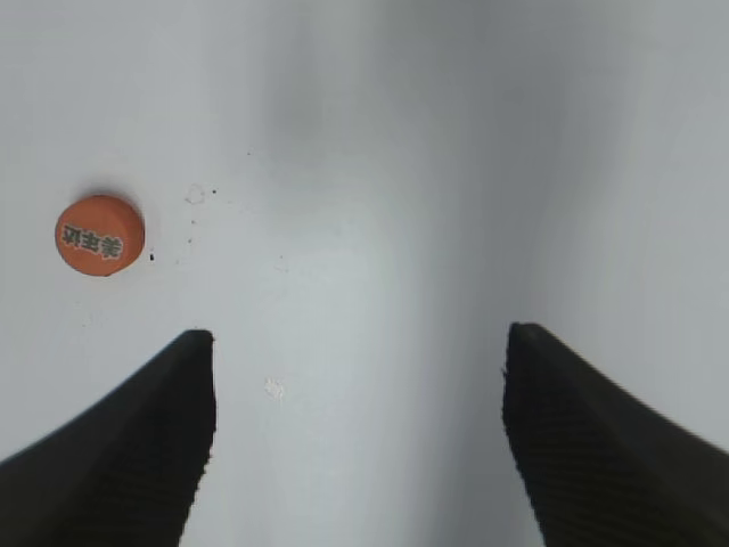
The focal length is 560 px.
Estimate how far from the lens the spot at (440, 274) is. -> 20.6 cm.
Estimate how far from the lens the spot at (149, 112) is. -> 19.4 cm.
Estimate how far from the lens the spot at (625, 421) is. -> 8.1 cm.
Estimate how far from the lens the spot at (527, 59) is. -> 18.4 cm.
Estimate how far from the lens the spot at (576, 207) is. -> 19.7 cm.
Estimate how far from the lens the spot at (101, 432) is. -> 8.0 cm.
